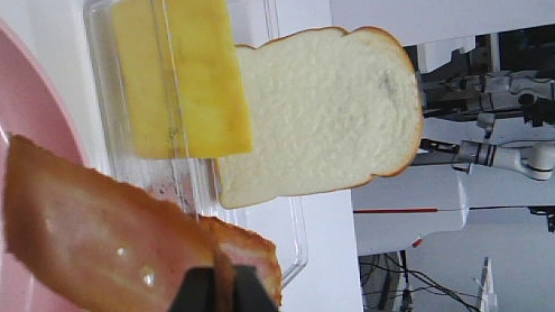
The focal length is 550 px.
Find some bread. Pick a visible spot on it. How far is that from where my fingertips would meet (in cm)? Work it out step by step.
Where the fingertips would meet: at (215, 306), depth ≈ 12.1 cm
Bread: at (333, 94), depth ≈ 34.5 cm
Ahead = object depth - fingertip depth = 34.5 - 12.1 = 22.4 cm
Right of the fingertips ≈ 7.4 cm
Down from the fingertips ≈ -7.3 cm
Distance = sqrt(ahead^2 + right^2 + down^2) = sqrt(22.4^2 + 7.4^2 + (-7.3)^2) = 24.7 cm
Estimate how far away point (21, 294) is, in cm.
22.4
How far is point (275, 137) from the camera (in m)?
0.354
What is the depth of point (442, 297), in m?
3.473
